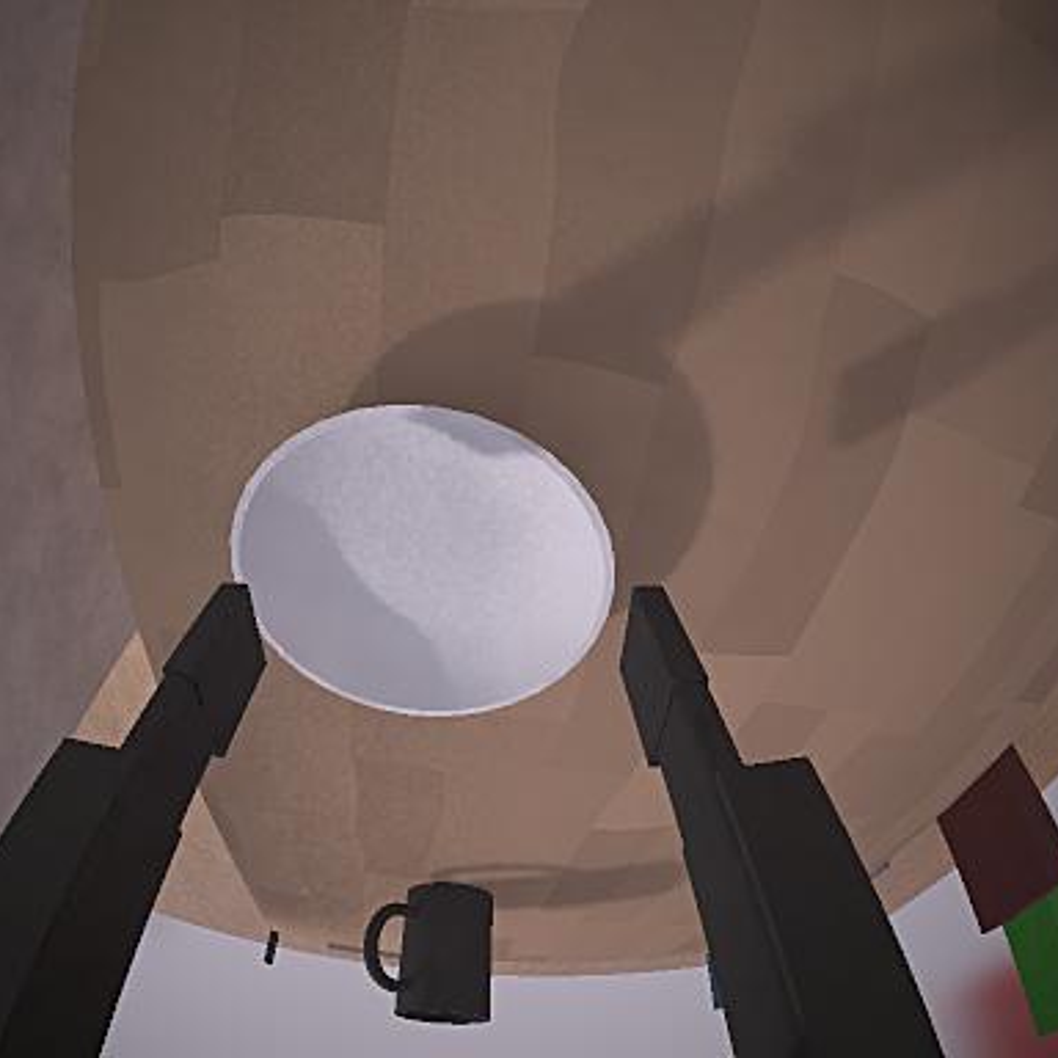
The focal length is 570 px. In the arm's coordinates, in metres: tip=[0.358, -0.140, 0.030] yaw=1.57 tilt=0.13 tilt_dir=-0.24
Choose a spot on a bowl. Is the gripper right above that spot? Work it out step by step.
Bowl: at (422, 560)
Going straight down, the gripper lands at: (451, 523)
Offset right in the picture ≈ -0.010 m
Offset up in the picture ≈ -0.016 m
Picture right, in the arm's axes = (cos(yaw), sin(yaw)) = (cos(1.57), sin(1.57)) = (0.001, 1.000)
Picture up, in the arm's axes = (-sin(yaw), cos(yaw)) = (-1.000, 0.001)
Move = offset right × picture right + offset up × picture up = -0.010 × (0.001, 1.000) + (-0.016) × (-1.000, 0.001) = (0.016, -0.010) m
New position = tip + move = (0.358, -0.140) + (0.016, -0.010) = (0.374, -0.150) m
Distance to move = √(0.016² + (-0.010)²) = 0.019 m
Lined up (within 0.02 m)? 0.019 < 0.02, so yes
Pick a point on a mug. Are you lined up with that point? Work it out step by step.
Mug: at (439, 954)
Going straight down, the gripper lands at: (451, 523)
Offset right in the picture ≈ -0.015 m
Offset up in the picture ≈ -0.306 m
Picture right, in the arm's axes = (cos(yaw), sin(yaw)) = (cos(1.57), sin(1.57)) = (0.001, 1.000)
Picture up, in the arm's axes = (-sin(yaw), cos(yaw)) = (-1.000, 0.001)
Move = offset right × picture right + offset up × picture up = -0.015 × (0.001, 1.000) + (-0.306) × (-1.000, 0.001) = (0.306, -0.015) m
New position = tip + move = (0.358, -0.140) + (0.306, -0.015) = (0.664, -0.155) m
Distance to move = √(0.306² + (-0.015)²) = 0.306 m
Lined up (within 0.02 m)? 0.306 ≥ 0.02, so no
